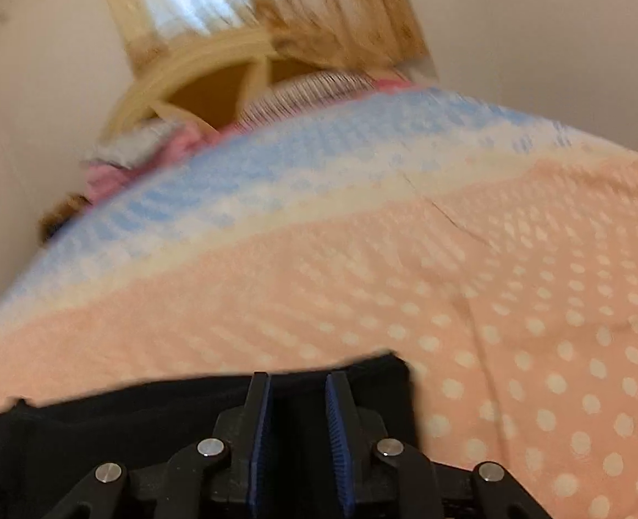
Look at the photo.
- estimated depth of the point at (x=256, y=16): 4.5ft
- the point at (x=176, y=76) range from camera: 4.8ft
- farther of the point at (x=174, y=17) and the point at (x=478, y=393): the point at (x=174, y=17)
- the point at (x=244, y=307) depth from viewpoint: 0.7ft
- range to the point at (x=308, y=179): 1.6ft
- camera range to the point at (x=187, y=14): 4.4ft
- the point at (x=308, y=179) / the point at (x=244, y=307) distance: 1.0ft
- the point at (x=176, y=76) / the point at (x=187, y=14) distance: 1.2ft
